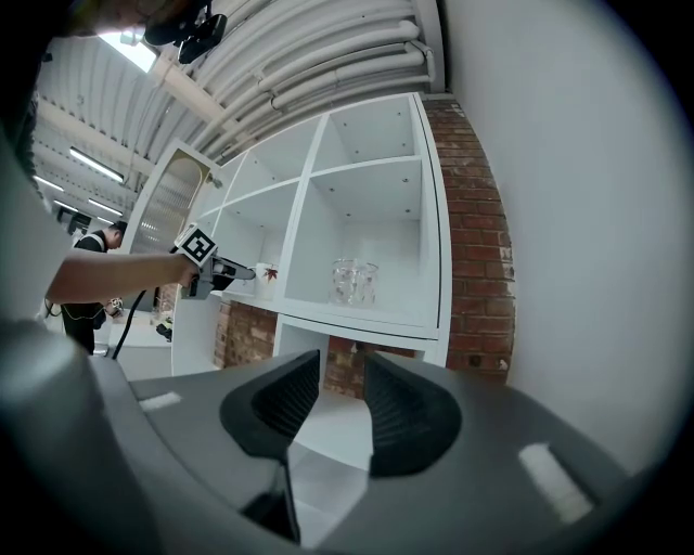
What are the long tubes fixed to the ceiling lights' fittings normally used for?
Lighting up the room
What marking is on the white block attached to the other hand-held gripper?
It has a black and white square code-like marker on it.
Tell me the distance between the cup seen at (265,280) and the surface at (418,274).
approx 419 millimeters
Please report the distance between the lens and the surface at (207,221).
656 millimeters, roughly.
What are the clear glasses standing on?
A white cabinet shelf
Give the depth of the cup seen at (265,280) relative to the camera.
The cup seen at (265,280) sits about 402 millimeters away.
